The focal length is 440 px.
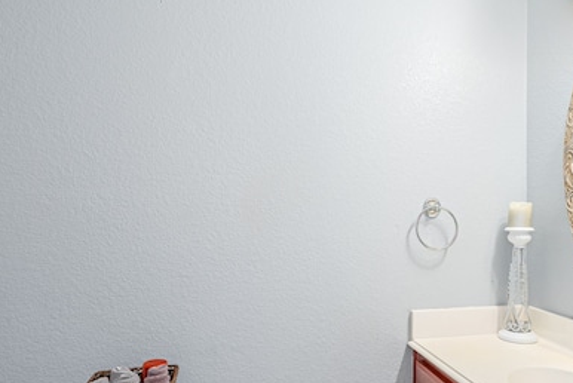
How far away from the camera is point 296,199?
4.87 feet

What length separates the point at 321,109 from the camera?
1.52 meters

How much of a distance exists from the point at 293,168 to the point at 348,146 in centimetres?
21

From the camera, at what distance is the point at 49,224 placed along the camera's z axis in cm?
139

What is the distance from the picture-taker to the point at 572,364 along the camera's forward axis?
116 cm

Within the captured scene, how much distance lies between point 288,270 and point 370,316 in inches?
13.2

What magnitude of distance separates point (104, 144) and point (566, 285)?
5.12ft

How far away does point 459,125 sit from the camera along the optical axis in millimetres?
1573

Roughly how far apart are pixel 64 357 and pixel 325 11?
4.53ft

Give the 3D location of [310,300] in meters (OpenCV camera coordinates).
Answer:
(0.09, 0.38, 1.46)

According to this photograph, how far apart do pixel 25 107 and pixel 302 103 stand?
0.81m

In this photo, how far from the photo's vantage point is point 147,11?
58.2 inches

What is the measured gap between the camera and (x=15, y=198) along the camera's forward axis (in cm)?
139

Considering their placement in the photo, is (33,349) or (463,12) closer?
(33,349)

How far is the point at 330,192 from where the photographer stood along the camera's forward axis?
59.0 inches

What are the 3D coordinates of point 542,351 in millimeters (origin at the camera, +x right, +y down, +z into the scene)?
(843, 524, 1291)

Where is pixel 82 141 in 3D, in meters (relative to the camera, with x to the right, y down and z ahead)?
(-0.60, -0.14, 1.43)

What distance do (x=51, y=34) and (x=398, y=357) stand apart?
151 centimetres

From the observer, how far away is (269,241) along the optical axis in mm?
1463
